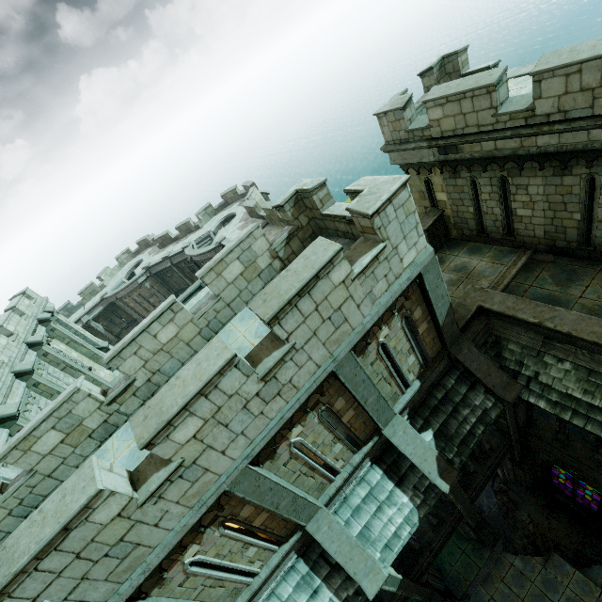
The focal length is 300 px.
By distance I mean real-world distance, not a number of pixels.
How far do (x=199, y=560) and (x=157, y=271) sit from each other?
33.4 m

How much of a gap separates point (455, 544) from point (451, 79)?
66.9 ft

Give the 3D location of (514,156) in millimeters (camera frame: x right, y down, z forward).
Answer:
(6354, -4287, 8938)

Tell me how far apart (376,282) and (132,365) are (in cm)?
639

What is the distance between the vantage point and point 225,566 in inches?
288

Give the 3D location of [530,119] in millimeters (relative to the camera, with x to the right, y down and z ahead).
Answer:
(5990, -4716, 7840)

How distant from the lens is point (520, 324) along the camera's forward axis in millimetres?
9305

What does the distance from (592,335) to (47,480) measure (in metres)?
14.1

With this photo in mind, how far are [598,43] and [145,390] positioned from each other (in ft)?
43.0

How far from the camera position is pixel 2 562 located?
4449 mm

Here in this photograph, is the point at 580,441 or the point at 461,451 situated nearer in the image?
the point at 461,451

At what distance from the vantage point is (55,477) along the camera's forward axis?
7.50 meters

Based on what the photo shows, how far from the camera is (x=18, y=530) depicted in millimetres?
4672

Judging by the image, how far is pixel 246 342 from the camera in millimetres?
7688

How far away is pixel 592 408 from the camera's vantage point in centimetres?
808

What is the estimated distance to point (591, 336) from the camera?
300 inches

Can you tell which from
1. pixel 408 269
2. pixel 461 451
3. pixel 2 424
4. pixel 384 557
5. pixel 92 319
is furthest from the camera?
pixel 92 319

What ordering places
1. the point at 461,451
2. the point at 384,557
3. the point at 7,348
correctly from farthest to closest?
the point at 7,348, the point at 461,451, the point at 384,557

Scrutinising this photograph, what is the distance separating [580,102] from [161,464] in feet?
38.3

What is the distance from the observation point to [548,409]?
891 cm

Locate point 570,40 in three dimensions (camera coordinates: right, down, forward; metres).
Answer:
(64.52, -62.27, 72.06)

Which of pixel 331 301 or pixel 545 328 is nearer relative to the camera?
pixel 331 301
